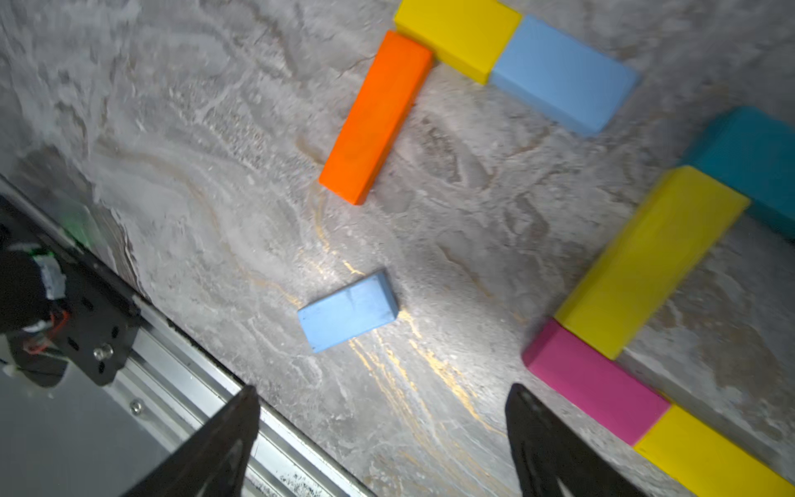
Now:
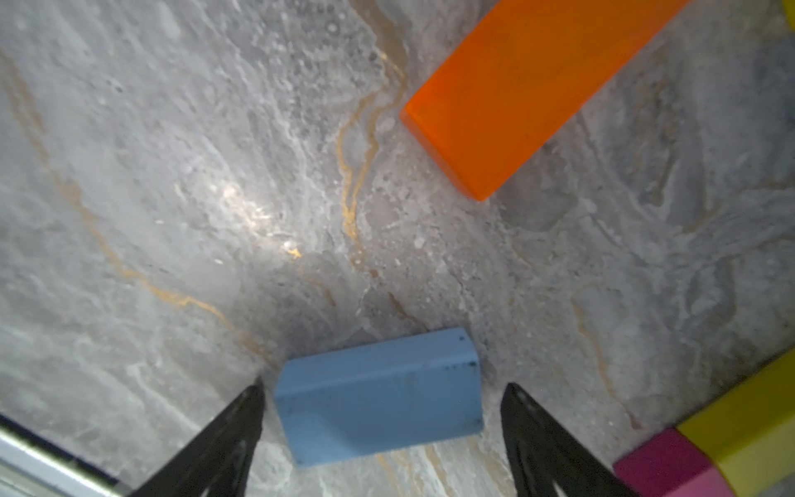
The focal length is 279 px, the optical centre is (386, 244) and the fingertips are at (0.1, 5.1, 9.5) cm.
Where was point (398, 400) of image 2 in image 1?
[348, 306]
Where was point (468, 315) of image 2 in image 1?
[383, 264]
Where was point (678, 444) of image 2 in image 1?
[559, 329]
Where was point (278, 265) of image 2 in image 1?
[296, 258]
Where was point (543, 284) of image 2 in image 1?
[416, 238]
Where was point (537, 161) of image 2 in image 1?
[389, 181]
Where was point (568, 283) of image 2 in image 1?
[430, 234]
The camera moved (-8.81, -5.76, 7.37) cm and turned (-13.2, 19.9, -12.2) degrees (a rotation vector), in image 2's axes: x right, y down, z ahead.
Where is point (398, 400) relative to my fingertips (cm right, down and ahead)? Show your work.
In image 1: (348, 306)
Lens distortion: small
Without the rotation = (348, 306) rotated by (13.2, -19.9, 12.2) degrees = (235, 223)
Disparity in y = 223 − 400 = -177 px
Pixels from centre = 223 − 244 = -21 px
Depth = (focal length × move down − pixels from centre × move ahead) ÷ disparity = (279 × (-5.76) − (-21) × 7.37) ÷ (-177) = (-1607.04 − (-154.77)) ÷ (-177) = -1452.27 ÷ (-177) = 8.2 cm
Right of the camera ≈ 0.4 cm
Down from the camera ≈ 4.3 cm
Offset = (right, down, depth) − fingertips = (0.4, 4.3, 8.2) − (0.1, 5.1, 9.5) = (0.3, -0.8, -1.3) cm
If I closed now, would that point be between the fingertips? maybe
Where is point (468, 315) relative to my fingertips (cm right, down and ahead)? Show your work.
In image 1: (383, 264)
Lens distortion: small
Without the rotation = (383, 264) rotated by (13.2, -19.9, 12.2) degrees = (284, 186)
Disparity in x = 284 − 468 = -184 px
Pixels from centre = 284 − 386 = -102 px
Depth = (focal length × move right − pixels from centre × move ahead) ÷ disparity = (279 × (-8.81) − (-102) × 7.37) ÷ (-184) = (-2457.99 − (-751.74)) ÷ (-184) = -1706.25 ÷ (-184) = 9.3 cm
Right of the camera ≈ 2.7 cm
Down from the camera ≈ 2.2 cm
Offset = (right, down, depth) − fingertips = (2.7, 2.2, 9.3) − (0.1, 5.1, 9.5) = (2.6, -2.9, -0.2) cm
If I closed now, would that point be between the fingertips? no
